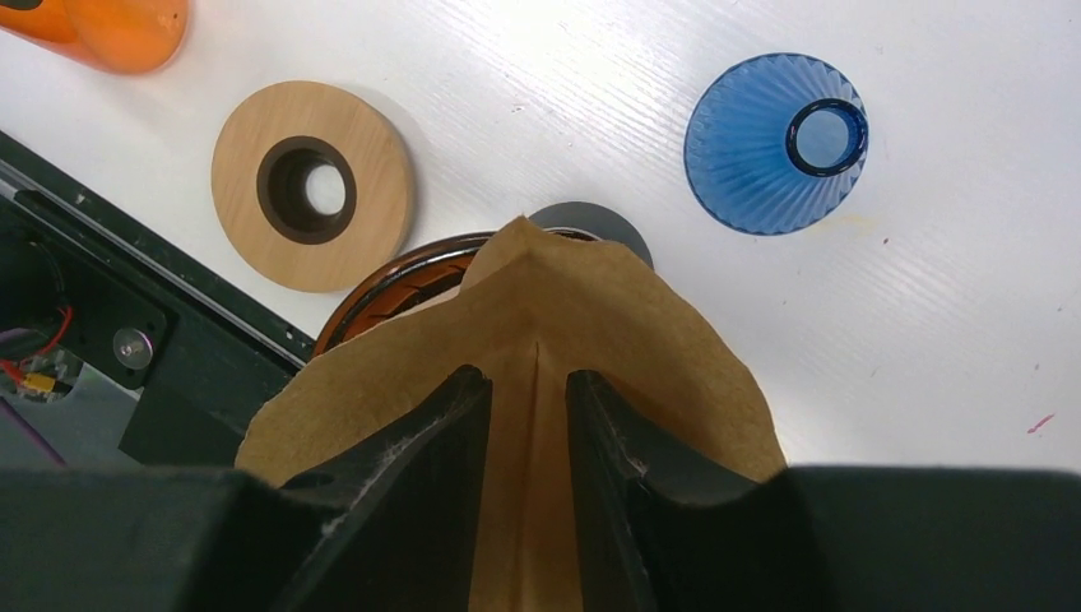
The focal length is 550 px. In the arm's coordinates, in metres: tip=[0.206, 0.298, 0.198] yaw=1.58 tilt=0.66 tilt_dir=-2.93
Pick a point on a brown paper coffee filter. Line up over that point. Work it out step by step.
Brown paper coffee filter: pixel (561, 309)
Where the gripper would land: (527, 370)
Offset right in the picture ≈ 0.011 m
Offset up in the picture ≈ 0.023 m
Picture right, in the arm's axes = (cos(yaw), sin(yaw)) = (cos(1.58), sin(1.58)) = (-0.009, 1.000)
Picture up, in the arm's axes = (-sin(yaw), cos(yaw)) = (-1.000, -0.009)
Move = offset right * picture right + offset up * picture up = 0.011 * (-0.009, 1.000) + 0.023 * (-1.000, -0.009) = (-0.023, 0.011) m
Goal = tip + move = (0.206, 0.298) + (-0.023, 0.011) = (0.183, 0.309) m
Distance to move = sqrt((-0.023)^2 + 0.011^2) = 0.025 m
Lined up to begin with (within 0.02 m)? 0.025 >= 0.02, so no
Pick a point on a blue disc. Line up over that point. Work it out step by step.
Blue disc: pixel (775, 145)
Where the gripper would land: (527, 370)
Offset right in the picture ≈ 0.087 m
Offset up in the picture ≈ 0.065 m
Picture right, in the arm's axes = (cos(yaw), sin(yaw)) = (cos(1.58), sin(1.58)) = (-0.009, 1.000)
Picture up, in the arm's axes = (-sin(yaw), cos(yaw)) = (-1.000, -0.009)
Move = offset right * picture right + offset up * picture up = 0.087 * (-0.009, 1.000) + 0.065 * (-1.000, -0.009) = (-0.066, 0.086) m
Goal = tip + move = (0.206, 0.298) + (-0.066, 0.086) = (0.140, 0.384) m
Distance to move = sqrt((-0.066)^2 + 0.086^2) = 0.108 m
Lined up to begin with (within 0.02 m)? 0.108 >= 0.02, so no
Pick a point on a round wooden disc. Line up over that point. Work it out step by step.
Round wooden disc: pixel (302, 126)
Where the gripper would land: (527, 370)
Offset right in the picture ≈ -0.154 m
Offset up in the picture ≈ 0.077 m
Picture right, in the arm's axes = (cos(yaw), sin(yaw)) = (cos(1.58), sin(1.58)) = (-0.009, 1.000)
Picture up, in the arm's axes = (-sin(yaw), cos(yaw)) = (-1.000, -0.009)
Move = offset right * picture right + offset up * picture up = -0.154 * (-0.009, 1.000) + 0.077 * (-1.000, -0.009) = (-0.076, -0.155) m
Goal = tip + move = (0.206, 0.298) + (-0.076, -0.155) = (0.130, 0.143) m
Distance to move = sqrt((-0.076)^2 + (-0.155)^2) = 0.173 m
Lined up to begin with (within 0.02 m)? 0.173 >= 0.02, so no
